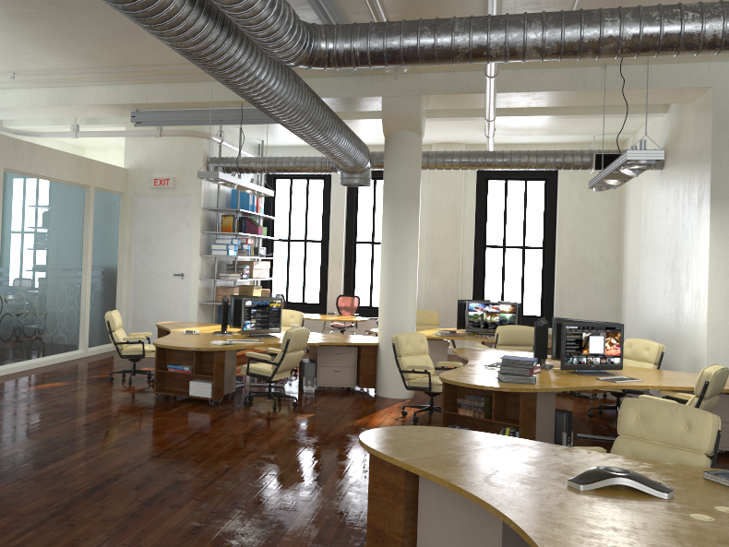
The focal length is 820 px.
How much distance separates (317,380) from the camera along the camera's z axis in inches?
466

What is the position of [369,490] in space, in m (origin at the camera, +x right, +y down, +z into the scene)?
(0.02, 1.35, 5.27)

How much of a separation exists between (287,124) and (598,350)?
13.7 ft

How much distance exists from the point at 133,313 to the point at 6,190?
15.2 ft

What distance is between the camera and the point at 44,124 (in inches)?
589

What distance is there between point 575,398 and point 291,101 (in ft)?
22.8

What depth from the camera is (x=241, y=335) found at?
11.8 meters

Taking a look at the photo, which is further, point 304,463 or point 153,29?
point 304,463

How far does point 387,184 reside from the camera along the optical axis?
11.8m

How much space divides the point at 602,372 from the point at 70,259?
8373 millimetres

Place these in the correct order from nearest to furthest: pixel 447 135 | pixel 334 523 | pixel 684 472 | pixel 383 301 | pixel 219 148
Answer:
1. pixel 684 472
2. pixel 334 523
3. pixel 383 301
4. pixel 219 148
5. pixel 447 135

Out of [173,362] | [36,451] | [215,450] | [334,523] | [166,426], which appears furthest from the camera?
[173,362]

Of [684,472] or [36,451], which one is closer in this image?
[684,472]

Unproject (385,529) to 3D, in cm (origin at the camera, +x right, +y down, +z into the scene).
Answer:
(11, 156, 518)

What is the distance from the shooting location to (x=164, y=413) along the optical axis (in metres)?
9.37

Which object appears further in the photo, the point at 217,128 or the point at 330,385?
the point at 217,128

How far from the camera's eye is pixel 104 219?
47.7 ft

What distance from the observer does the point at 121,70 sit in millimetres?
10848

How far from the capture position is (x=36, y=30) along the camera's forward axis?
29.4 feet

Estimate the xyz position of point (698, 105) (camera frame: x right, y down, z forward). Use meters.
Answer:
(4.20, -2.18, 11.63)

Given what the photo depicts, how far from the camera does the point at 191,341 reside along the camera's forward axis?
10478 millimetres

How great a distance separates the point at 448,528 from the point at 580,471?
31.3 inches

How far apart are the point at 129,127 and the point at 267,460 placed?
381 inches
